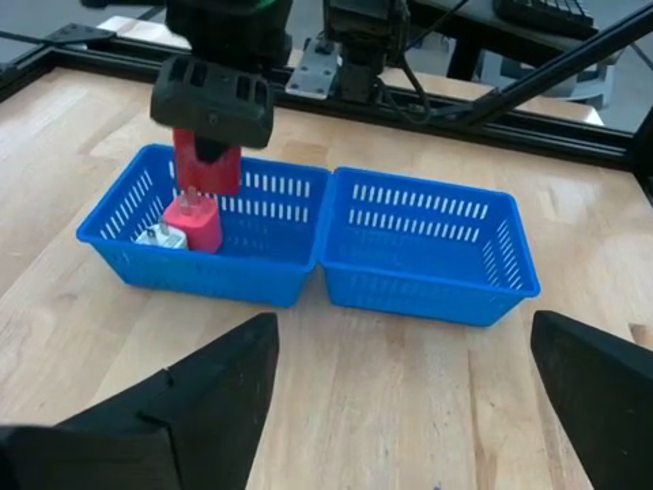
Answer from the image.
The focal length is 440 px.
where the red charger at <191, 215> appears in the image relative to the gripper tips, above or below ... above
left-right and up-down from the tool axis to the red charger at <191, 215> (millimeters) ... left 135, down 30
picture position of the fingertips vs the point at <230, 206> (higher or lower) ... lower
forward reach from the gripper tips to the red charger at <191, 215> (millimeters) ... 210
